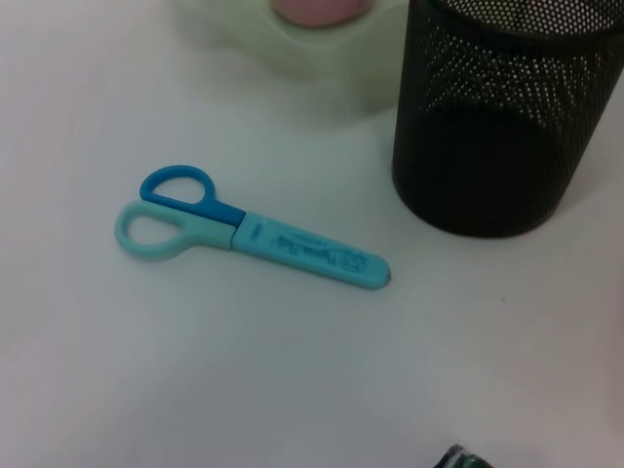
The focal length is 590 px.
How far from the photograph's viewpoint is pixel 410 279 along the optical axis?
0.25 m

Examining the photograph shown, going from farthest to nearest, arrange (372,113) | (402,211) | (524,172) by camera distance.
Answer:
(372,113) → (402,211) → (524,172)

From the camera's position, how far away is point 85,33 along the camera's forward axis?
1.165 feet

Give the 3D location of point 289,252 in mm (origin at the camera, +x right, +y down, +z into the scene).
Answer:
(-12, 7, 249)

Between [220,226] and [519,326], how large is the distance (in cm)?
13.0

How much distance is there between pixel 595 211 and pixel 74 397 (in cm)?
22.9

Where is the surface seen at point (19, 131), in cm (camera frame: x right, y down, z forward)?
(-15.4, -5.4, 30.8)

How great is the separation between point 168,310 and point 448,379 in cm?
11.5

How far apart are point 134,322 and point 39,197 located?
0.09 m

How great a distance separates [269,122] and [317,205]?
6.1cm

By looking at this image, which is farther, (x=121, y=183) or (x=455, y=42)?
(x=121, y=183)

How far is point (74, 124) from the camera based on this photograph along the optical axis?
12.21 inches

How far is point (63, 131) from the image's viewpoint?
30.7cm

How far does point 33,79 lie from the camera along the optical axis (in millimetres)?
332

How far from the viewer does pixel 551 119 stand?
0.21 metres

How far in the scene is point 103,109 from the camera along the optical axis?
0.32 meters

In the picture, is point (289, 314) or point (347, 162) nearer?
point (289, 314)

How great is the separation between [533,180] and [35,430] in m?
0.21

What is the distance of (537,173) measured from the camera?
0.23 m

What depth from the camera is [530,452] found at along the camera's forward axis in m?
0.20

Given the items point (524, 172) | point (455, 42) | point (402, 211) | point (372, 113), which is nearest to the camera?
point (455, 42)

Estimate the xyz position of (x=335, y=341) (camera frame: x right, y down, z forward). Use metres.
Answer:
(0.007, 0.042, 0.232)
